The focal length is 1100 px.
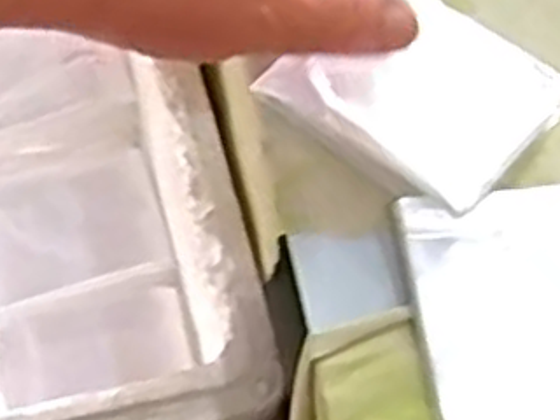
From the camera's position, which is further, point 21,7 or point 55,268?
point 55,268

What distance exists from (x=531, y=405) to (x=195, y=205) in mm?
153

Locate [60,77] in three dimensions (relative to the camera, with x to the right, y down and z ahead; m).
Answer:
(-0.106, -0.064, 0.530)

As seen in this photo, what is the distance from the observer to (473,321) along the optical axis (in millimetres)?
349

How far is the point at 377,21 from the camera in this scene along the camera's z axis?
34.0 centimetres

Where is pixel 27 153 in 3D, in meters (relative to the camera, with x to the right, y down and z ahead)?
(-0.124, -0.028, 0.535)

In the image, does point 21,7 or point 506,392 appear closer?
point 21,7

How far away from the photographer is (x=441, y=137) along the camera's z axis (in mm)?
367

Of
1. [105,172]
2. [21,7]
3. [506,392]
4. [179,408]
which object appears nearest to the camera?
[21,7]

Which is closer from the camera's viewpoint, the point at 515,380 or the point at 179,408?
the point at 515,380

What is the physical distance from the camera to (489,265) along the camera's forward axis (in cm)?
35.4

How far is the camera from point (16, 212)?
50.5cm

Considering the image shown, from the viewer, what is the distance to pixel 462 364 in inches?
13.55

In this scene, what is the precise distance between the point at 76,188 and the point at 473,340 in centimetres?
23.5

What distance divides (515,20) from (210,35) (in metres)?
0.14

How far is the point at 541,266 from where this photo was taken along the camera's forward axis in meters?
0.35

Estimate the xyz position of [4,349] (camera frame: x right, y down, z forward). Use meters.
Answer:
(-0.120, 0.061, 0.476)

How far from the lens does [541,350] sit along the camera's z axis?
34.8cm

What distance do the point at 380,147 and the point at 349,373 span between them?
3.00 inches

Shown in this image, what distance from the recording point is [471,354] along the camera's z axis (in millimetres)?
346

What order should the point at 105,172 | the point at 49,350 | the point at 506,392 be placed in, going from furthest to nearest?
1. the point at 105,172
2. the point at 49,350
3. the point at 506,392

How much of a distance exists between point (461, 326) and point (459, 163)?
54 millimetres

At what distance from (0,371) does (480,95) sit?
0.24 metres
